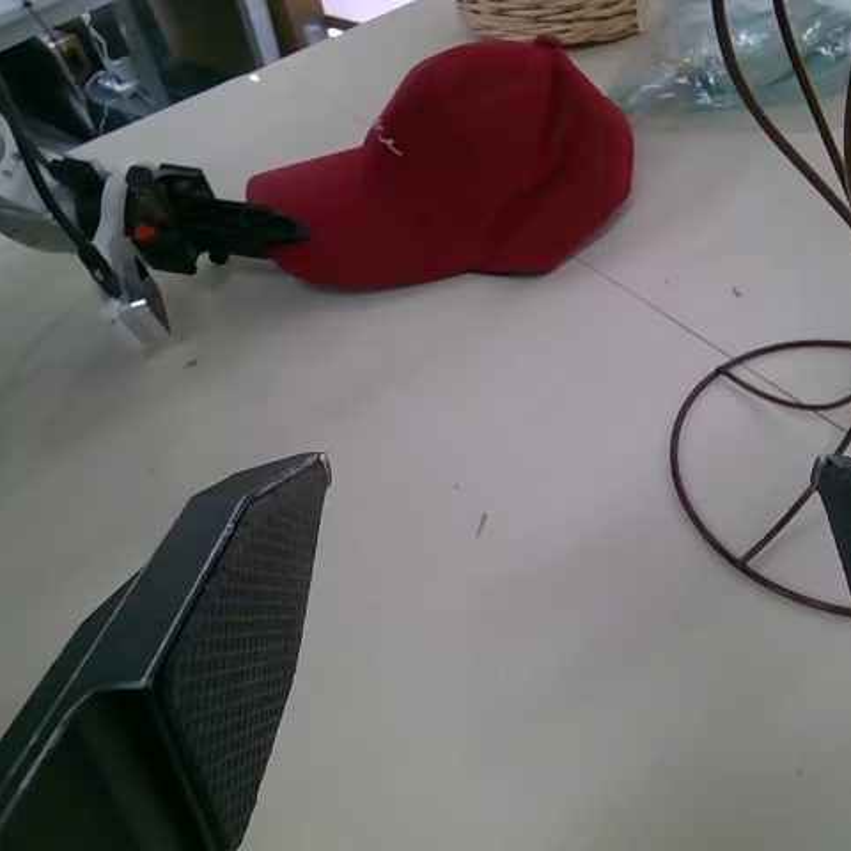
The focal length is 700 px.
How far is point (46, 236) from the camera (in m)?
0.40
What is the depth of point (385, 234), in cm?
44.4
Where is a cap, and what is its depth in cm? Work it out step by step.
Position in the image: (493, 163)
Endpoints: (314, 283), (597, 90)
Apparent size = sqrt((597 - 314)**2 + (283 - 90)**2) = 343 px
Actual size ~ 21.7 cm
Depth = focal length * actual size / apparent size = 700 * 21.7 / 343 = 44.3 cm
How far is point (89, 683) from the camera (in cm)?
5.6
